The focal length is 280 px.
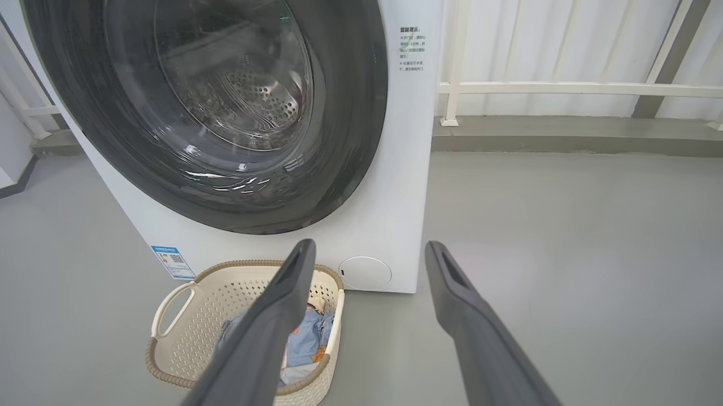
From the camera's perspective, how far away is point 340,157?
37.9 cm

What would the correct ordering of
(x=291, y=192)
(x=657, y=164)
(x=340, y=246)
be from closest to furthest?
1. (x=291, y=192)
2. (x=340, y=246)
3. (x=657, y=164)

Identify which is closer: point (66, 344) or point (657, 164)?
point (66, 344)

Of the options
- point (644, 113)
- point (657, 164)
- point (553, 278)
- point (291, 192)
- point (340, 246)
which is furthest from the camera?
point (644, 113)

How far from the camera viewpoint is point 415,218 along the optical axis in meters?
0.465

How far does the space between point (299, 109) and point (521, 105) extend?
1244 mm

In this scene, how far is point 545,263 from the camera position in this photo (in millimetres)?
652

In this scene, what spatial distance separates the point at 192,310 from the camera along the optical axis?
1.604 ft

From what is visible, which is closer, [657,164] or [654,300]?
[654,300]

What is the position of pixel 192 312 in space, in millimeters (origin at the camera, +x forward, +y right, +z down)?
(489, -297, 194)

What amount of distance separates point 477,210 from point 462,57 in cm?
62.7

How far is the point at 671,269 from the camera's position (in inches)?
23.78

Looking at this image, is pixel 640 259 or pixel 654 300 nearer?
pixel 654 300

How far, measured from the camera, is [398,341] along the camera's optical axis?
1.721ft

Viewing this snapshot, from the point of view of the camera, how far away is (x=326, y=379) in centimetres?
39.7

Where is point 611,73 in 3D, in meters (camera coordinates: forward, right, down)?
(1.056, 0.980, -0.510)

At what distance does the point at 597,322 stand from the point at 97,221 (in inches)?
55.69

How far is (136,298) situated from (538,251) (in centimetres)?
96.9

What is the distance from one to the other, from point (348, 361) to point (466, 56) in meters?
1.219

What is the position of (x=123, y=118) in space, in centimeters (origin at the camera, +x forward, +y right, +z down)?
(41.1, -35.9, -12.8)

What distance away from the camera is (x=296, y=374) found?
43.4 centimetres

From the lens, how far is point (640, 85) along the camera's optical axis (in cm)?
102.1

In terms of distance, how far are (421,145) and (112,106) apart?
45.6cm
